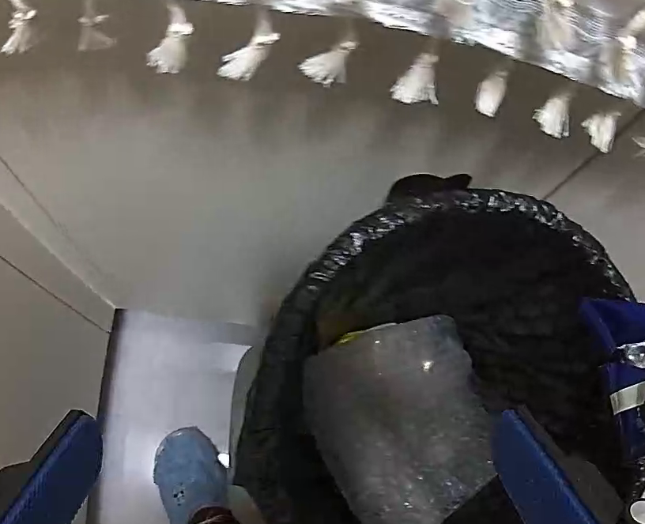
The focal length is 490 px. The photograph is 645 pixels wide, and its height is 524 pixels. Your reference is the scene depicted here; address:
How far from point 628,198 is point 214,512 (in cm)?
70.0

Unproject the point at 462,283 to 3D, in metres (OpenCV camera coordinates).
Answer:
(0.119, 0.017, 0.403)

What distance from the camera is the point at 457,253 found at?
35.5 cm

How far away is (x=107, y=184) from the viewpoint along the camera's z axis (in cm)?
34.1

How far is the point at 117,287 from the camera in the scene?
642 millimetres

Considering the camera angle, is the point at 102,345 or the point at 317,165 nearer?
the point at 317,165

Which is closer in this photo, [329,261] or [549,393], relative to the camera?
[329,261]

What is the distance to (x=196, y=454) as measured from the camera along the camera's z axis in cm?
77.1

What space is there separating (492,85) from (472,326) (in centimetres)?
31.8

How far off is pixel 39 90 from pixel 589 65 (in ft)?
0.879

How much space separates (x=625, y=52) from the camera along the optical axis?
5.15 inches

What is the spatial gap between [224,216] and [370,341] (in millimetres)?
163

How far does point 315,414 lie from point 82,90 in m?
0.258

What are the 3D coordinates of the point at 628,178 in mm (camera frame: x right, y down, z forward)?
(195, -55, 263)

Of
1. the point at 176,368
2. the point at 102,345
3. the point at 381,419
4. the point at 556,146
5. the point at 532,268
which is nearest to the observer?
the point at 556,146

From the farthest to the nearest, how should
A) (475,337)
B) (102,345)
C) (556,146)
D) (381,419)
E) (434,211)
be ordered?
(102,345)
(475,337)
(381,419)
(434,211)
(556,146)

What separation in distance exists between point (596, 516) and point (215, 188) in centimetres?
31.6

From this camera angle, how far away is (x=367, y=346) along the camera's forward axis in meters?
0.413

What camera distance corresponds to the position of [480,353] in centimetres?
46.4

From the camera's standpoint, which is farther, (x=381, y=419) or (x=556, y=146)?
(x=381, y=419)

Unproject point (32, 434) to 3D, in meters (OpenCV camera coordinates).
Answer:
(-0.346, 0.204, 0.480)

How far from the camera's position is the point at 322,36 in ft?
0.529

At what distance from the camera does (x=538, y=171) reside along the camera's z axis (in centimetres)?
27.6
